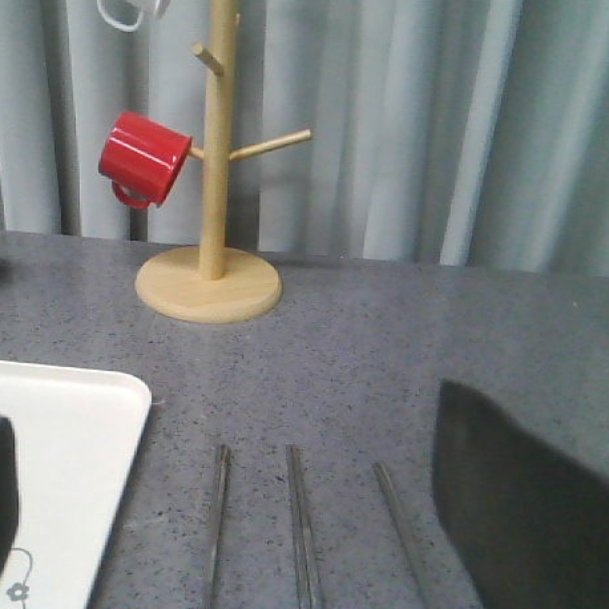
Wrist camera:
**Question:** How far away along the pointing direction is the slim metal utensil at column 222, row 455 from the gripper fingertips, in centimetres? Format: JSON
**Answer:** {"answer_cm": 28.5}

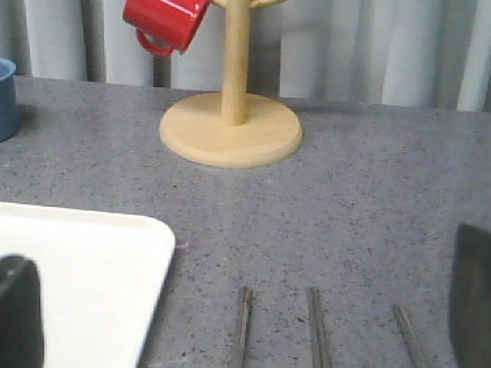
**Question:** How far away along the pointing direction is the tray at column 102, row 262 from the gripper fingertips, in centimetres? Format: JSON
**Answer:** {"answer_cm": 31.3}

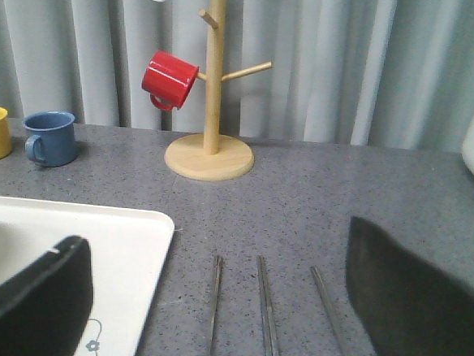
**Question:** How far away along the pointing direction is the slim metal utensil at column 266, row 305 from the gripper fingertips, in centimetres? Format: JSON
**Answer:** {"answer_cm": 22.4}

